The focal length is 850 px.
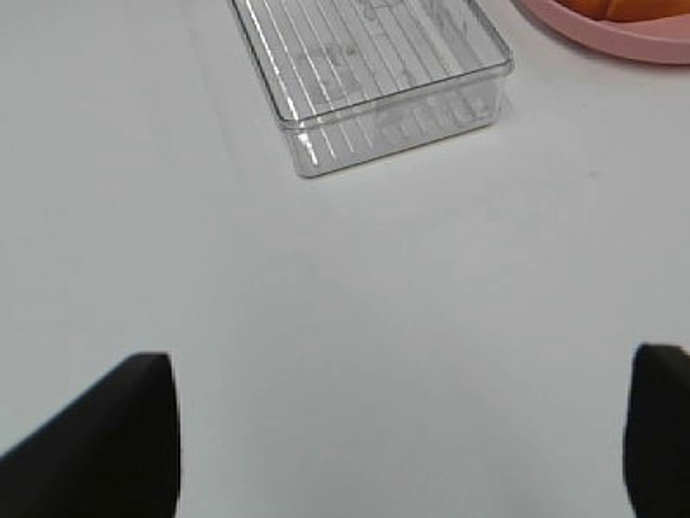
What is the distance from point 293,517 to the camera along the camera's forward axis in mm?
367

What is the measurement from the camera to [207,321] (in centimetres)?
42.6

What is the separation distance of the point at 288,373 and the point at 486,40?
22.0 centimetres

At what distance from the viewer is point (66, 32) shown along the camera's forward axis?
564 millimetres

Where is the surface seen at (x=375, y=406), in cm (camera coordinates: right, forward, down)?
(1.4, 39.2, 6.6)

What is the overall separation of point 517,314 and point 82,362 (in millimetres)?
207

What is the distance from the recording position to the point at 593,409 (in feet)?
1.255

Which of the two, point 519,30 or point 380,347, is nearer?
point 380,347

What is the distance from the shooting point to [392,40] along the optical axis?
538 mm

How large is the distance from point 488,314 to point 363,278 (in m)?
0.065

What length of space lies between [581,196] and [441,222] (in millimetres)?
78

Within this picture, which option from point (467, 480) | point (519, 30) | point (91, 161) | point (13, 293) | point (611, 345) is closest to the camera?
point (467, 480)

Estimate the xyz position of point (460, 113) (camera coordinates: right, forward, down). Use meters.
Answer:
(0.065, 0.474, -0.082)

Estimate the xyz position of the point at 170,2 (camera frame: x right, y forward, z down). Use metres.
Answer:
(-0.118, 0.576, -0.174)

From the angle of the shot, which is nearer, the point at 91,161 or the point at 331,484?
the point at 331,484

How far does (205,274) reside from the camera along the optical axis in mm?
442

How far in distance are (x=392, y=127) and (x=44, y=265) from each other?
7.67 inches

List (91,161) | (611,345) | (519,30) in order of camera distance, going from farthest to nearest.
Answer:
(519,30) → (91,161) → (611,345)

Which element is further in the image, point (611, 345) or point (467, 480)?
point (611, 345)

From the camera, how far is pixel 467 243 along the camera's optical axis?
44.1cm

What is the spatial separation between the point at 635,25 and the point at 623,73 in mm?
43

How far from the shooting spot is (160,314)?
430 millimetres

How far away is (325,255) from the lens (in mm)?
444
